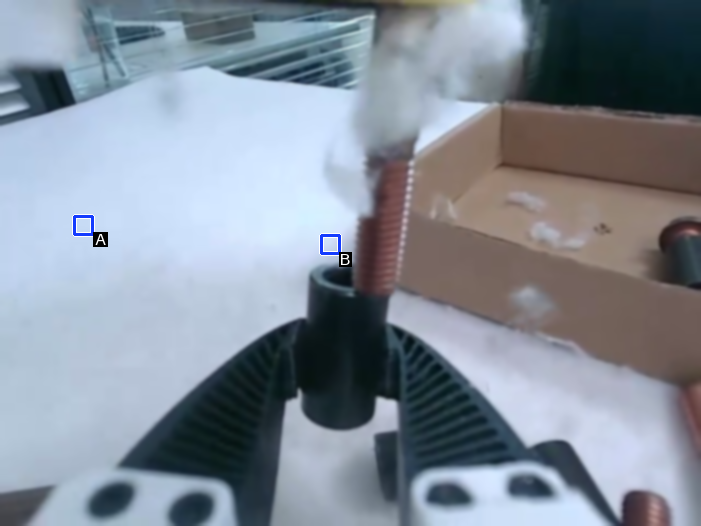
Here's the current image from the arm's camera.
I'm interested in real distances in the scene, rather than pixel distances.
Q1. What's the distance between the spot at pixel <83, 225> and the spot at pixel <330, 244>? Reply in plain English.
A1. Just about 17.5 cm.

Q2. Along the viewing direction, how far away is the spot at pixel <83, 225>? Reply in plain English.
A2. Close to 33.3 cm.

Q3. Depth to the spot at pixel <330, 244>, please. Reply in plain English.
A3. It's about 28.4 cm away.

